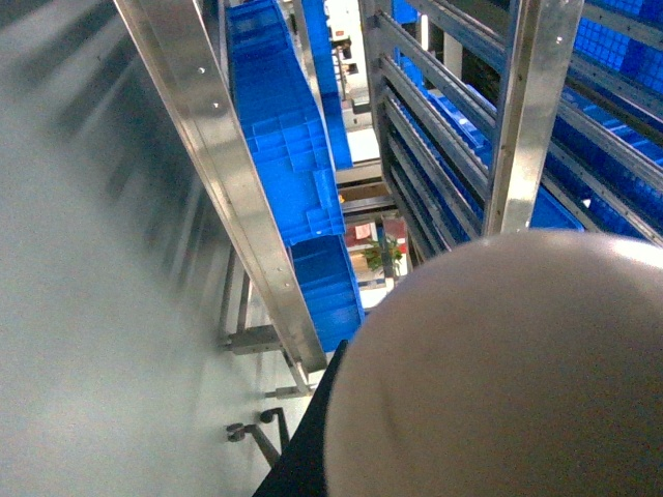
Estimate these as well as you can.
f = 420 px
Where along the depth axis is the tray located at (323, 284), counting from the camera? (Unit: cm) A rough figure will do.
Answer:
113
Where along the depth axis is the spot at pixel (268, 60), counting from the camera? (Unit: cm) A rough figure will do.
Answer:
104
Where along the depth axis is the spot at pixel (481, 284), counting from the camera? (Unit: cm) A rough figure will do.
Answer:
8
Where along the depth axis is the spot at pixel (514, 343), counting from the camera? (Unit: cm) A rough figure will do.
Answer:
7
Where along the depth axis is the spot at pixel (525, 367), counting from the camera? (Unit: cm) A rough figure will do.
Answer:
7
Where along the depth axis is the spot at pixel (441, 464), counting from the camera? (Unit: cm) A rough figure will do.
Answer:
7
